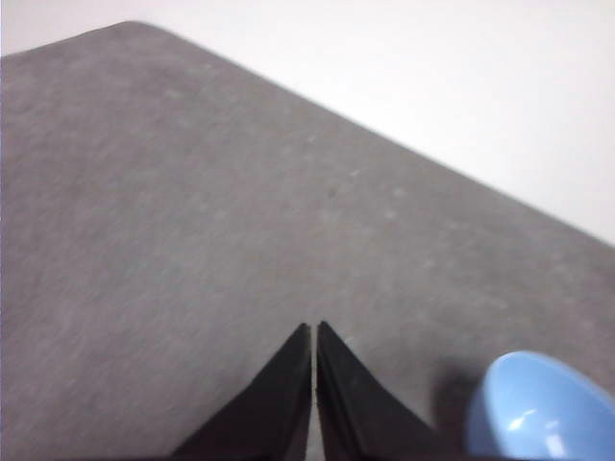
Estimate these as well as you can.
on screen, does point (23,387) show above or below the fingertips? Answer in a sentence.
In the image, point (23,387) is below the fingertips.

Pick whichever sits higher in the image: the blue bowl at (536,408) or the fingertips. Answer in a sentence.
In the image, the fingertips appear higher than the blue bowl at (536,408).

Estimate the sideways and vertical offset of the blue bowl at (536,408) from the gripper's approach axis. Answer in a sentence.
You'd move 15.5 cm right and 15.4 cm down.

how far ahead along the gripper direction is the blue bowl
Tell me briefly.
14.0 cm.

